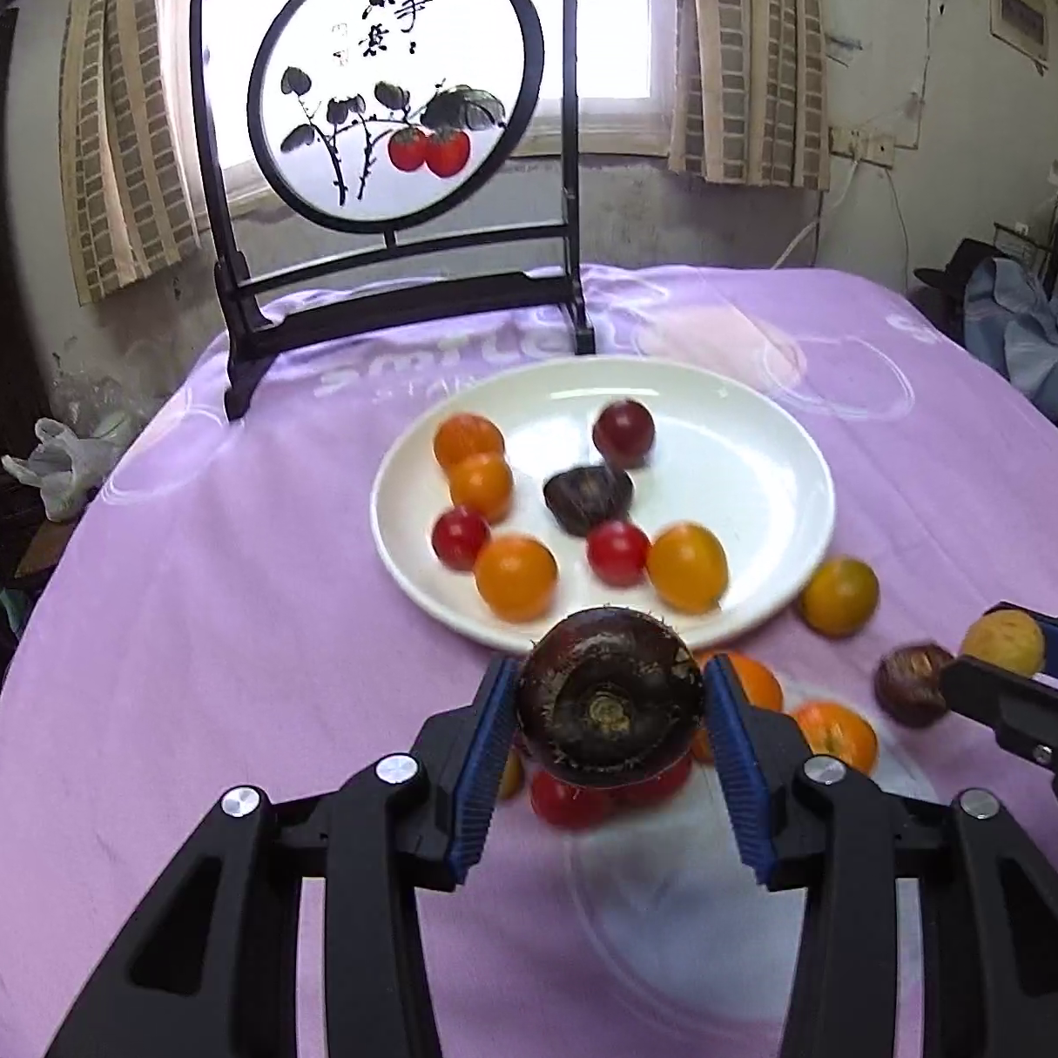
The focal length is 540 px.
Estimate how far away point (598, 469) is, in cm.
28.8
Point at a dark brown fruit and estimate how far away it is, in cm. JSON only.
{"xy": [609, 696], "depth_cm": 10.8}
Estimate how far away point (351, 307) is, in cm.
44.3
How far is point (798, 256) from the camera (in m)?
1.059
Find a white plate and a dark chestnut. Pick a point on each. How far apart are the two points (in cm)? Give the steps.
White plate: at (730, 464), depth ≈ 32.9 cm
Dark chestnut: at (584, 495), depth ≈ 27.5 cm
Difference in the image plane ≈ 9.2 cm
Depth difference = 32.9 - 27.5 = 5.4 cm
Straight-line distance = √(difference in the image plane² + depth difference²) = √(9.2² + 5.4²) = 10.7 cm
